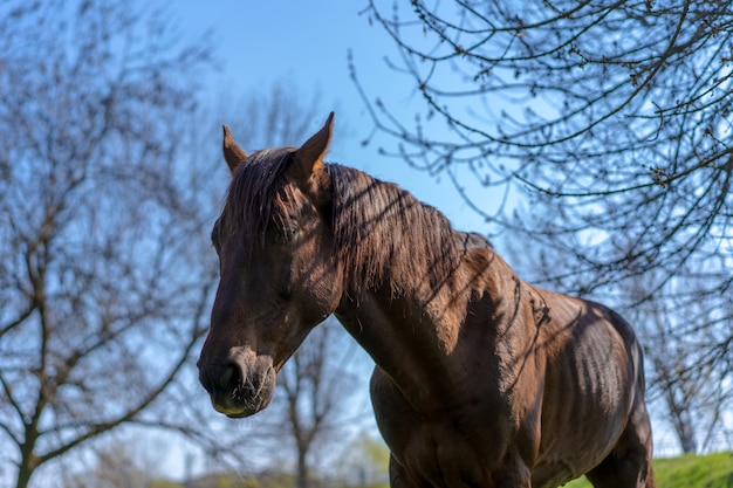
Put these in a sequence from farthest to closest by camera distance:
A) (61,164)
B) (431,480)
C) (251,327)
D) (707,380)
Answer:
(61,164), (707,380), (431,480), (251,327)

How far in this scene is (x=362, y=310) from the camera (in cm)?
292

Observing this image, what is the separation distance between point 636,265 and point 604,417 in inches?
54.6

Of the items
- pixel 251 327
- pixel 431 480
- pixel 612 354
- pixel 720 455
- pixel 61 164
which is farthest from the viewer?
pixel 61 164

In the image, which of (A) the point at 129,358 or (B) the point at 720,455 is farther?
(A) the point at 129,358

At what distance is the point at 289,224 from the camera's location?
2.60m

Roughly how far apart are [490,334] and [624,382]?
1.44m

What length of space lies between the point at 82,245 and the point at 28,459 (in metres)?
3.60

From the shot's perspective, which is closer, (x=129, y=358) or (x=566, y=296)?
(x=566, y=296)

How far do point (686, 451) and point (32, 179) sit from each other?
37.7 ft

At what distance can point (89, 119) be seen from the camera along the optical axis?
448 inches

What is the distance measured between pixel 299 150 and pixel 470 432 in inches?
54.9

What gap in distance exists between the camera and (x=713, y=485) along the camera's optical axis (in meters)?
7.73

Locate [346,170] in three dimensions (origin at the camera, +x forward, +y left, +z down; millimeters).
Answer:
(2961, 87, -312)

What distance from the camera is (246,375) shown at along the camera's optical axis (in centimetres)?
235

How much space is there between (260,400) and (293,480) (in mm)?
13304

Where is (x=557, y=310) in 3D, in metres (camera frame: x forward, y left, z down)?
(3.95, -1.08, 0.38)

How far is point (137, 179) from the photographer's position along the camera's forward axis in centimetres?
1178

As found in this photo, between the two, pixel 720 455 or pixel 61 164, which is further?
pixel 61 164

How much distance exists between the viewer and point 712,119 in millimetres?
4012

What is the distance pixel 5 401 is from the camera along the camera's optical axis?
11.0m

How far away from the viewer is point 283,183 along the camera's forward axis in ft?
8.83

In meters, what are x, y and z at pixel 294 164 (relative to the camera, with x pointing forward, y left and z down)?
(2.77, 0.28, -0.31)
